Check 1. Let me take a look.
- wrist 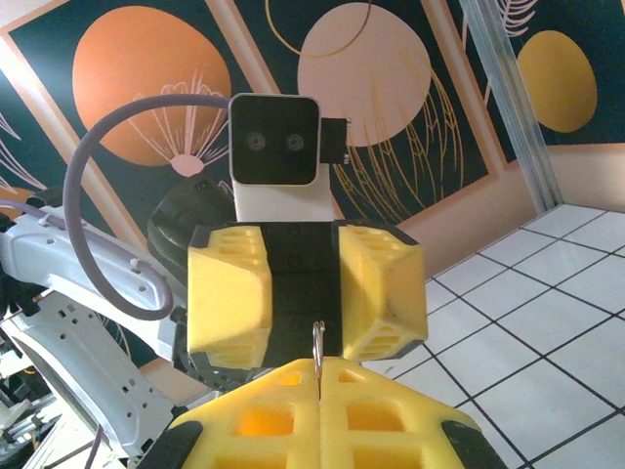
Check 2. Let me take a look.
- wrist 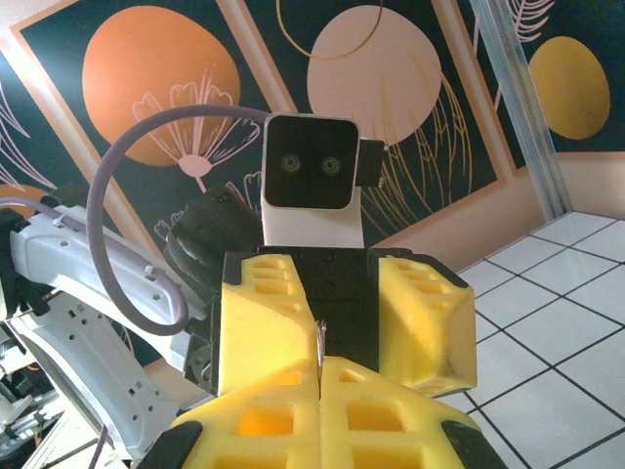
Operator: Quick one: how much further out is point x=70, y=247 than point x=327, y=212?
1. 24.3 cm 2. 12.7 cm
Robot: 2
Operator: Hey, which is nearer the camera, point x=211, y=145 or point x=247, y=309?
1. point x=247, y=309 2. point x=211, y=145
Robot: 1
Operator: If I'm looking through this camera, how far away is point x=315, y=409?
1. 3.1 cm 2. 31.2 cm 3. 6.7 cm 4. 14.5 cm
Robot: 3
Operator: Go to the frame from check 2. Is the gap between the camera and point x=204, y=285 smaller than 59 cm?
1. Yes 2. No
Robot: 1
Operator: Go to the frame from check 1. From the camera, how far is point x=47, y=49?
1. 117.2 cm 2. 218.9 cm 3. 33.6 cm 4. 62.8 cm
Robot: 4
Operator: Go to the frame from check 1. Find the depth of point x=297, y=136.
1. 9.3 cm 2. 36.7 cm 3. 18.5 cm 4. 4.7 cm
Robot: 3
